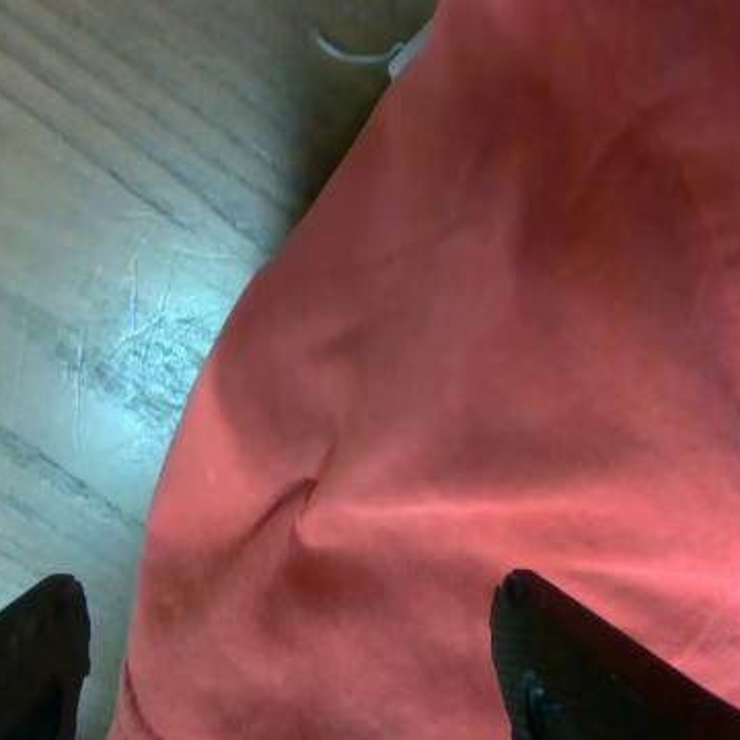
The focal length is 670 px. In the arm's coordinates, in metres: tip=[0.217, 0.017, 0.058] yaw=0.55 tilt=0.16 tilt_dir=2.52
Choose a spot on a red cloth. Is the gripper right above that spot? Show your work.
Red cloth: pixel (576, 368)
Spot straight below the gripper: (304, 424)
Gap right in the image ≈ 0.062 m
Gap up in the image ≈ 0.016 m
Image right, in the arm's axes = (cos(yaw), sin(yaw)) = (cos(0.55), sin(0.55)) = (0.853, 0.523)
Image up, in the arm's axes = (-sin(yaw), cos(yaw)) = (-0.523, 0.853)
Move = gap right * image right + gap up * image up = 0.062 * (0.853, 0.523) + 0.016 * (-0.523, 0.853) = (0.045, 0.046) m
Goal = tip + move = (0.217, 0.017) + (0.045, 0.046) = (0.262, 0.063) m
Length of the move = sqrt(0.045^2 + 0.046^2) = 0.064 m
Lined up (within 0.02 m)? 0.064 >= 0.02, so no
